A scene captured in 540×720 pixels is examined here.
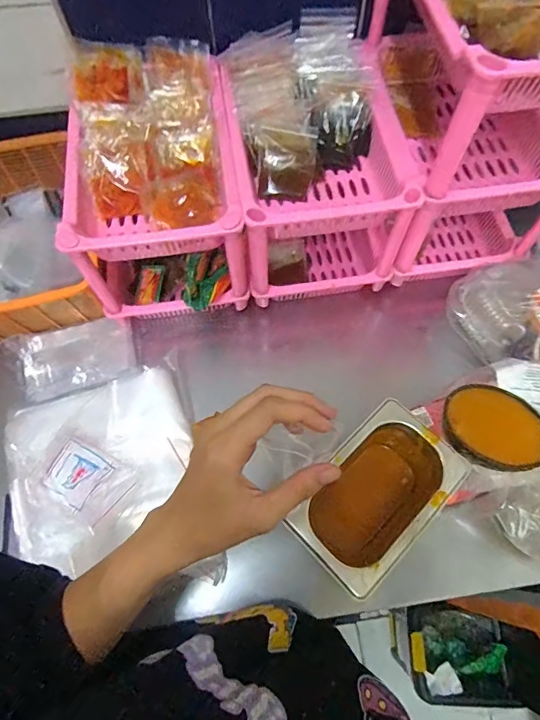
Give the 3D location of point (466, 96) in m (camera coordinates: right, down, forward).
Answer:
(0.172, -0.230, 0.365)

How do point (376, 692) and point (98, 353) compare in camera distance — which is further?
point (98, 353)

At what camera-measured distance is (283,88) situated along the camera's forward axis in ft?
1.76

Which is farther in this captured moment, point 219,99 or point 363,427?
point 219,99

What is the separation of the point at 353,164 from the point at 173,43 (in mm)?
286

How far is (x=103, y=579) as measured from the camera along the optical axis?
28.9 centimetres

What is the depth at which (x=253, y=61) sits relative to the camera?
540 millimetres

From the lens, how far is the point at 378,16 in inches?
21.34

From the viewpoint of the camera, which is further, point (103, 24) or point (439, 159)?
point (103, 24)

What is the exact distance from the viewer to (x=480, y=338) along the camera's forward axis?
562mm

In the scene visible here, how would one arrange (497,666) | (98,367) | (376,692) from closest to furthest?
(376,692) < (98,367) < (497,666)

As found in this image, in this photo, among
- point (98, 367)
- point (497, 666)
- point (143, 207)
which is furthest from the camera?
point (497, 666)

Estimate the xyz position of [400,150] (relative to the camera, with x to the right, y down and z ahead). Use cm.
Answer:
(16.2, -26.0, 52.0)

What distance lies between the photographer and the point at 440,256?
66.8 centimetres

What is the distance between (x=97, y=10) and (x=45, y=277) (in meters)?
0.34

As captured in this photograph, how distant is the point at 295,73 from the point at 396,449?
1.607ft

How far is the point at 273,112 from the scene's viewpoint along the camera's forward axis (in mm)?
530

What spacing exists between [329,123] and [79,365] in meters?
0.46

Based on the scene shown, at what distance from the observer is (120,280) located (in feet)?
2.08

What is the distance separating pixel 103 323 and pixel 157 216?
17.9cm

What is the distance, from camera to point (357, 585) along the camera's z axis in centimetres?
38.8

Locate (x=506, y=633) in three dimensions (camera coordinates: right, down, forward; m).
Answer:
(0.533, 0.615, 0.942)

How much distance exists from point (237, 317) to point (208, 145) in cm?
23.7
